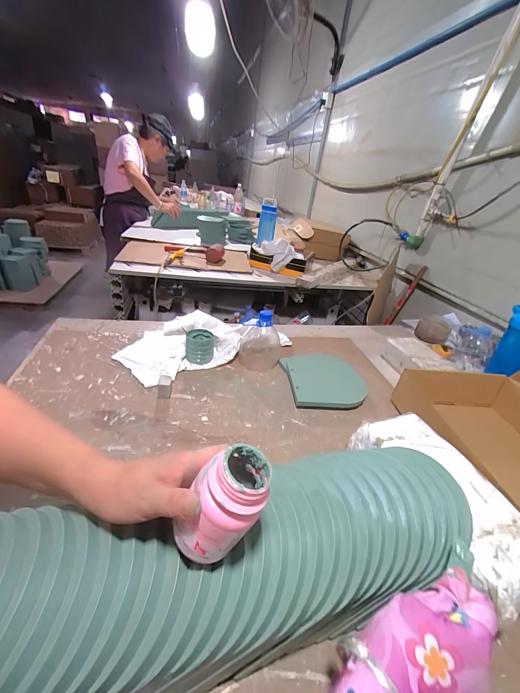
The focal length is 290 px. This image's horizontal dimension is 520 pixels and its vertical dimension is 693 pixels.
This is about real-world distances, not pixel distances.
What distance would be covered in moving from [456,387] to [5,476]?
78.2 cm

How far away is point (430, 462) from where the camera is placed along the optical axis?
1.193ft

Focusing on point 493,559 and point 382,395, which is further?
point 382,395

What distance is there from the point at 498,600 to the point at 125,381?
0.633 metres

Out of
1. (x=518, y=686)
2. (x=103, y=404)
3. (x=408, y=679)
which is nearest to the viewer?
(x=408, y=679)

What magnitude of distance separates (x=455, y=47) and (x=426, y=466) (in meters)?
1.504

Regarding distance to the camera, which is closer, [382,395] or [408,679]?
[408,679]

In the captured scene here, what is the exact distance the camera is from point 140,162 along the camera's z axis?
2104mm

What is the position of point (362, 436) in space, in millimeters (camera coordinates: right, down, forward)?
(158, 139, 460)

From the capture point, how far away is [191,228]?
7.130 feet

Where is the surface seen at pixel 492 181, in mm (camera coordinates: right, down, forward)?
(787, -561, 994)

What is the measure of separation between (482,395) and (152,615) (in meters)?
0.742

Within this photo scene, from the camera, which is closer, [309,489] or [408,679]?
[408,679]

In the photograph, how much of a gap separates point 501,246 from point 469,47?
0.719 m

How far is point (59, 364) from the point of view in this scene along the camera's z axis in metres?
0.647

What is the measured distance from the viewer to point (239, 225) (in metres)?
2.055

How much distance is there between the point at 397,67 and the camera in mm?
1420

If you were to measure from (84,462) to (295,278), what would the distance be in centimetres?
131.7

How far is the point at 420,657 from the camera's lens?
0.722 feet

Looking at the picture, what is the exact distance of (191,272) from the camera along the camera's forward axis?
1435 mm

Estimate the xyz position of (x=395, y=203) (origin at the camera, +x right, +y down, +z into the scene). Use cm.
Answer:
(63.8, -67.7, 138.5)

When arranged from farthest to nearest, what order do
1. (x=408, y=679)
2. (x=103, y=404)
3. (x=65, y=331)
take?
(x=65, y=331) > (x=103, y=404) > (x=408, y=679)

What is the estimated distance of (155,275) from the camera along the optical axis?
134.5cm
